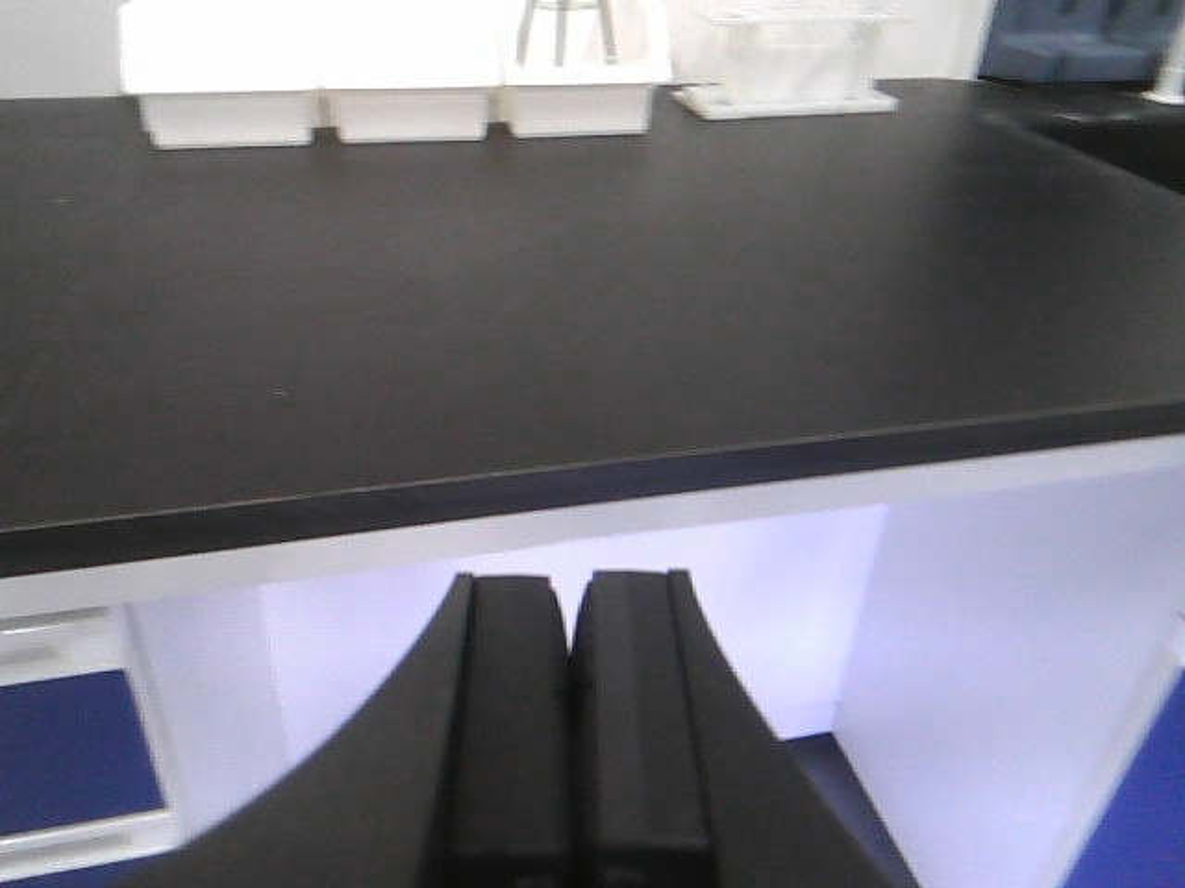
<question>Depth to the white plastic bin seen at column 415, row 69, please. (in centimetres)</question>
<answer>82.1 centimetres.</answer>
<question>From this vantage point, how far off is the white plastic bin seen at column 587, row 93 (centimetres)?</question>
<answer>86.9 centimetres.</answer>
